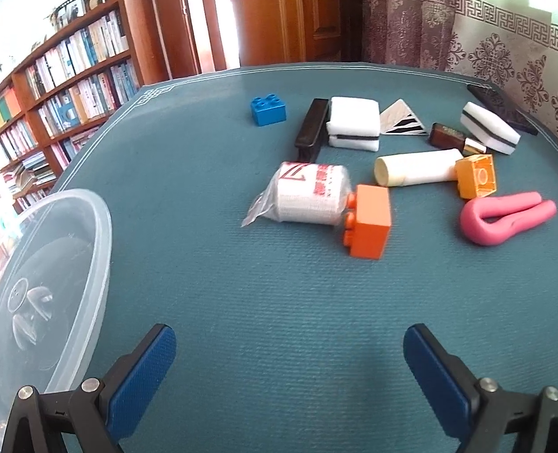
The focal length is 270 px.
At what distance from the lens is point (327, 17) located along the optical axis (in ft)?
2.08

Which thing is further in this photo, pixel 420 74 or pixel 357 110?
pixel 420 74

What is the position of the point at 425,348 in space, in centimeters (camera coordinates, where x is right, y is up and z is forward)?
(5.4, -4.4, 8.1)

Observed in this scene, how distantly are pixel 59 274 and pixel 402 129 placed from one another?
1.117 feet

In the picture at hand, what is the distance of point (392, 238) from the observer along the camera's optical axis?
16.4cm

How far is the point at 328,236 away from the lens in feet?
0.56

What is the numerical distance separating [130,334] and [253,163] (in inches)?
6.51

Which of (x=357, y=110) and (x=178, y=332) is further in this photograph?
(x=357, y=110)

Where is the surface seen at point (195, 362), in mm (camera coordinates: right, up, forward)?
(-44, -70, 123)

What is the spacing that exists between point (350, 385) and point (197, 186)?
18.4 centimetres

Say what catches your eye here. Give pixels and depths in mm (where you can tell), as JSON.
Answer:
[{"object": "blue brick", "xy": [269, 109], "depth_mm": 261}, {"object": "clear plastic container", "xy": [42, 299]}, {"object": "white tube", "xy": [418, 167], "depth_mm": 183}, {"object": "orange brick", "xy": [369, 221], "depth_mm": 136}, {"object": "teal mat", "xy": [276, 299], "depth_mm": 144}, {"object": "black bar", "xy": [312, 129], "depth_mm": 211}]

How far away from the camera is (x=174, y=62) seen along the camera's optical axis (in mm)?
1010

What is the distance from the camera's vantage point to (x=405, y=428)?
9.0cm

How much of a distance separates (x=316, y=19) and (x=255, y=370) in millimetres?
826

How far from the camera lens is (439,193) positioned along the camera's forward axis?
187 mm

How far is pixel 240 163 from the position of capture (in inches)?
9.16

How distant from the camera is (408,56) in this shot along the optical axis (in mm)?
490
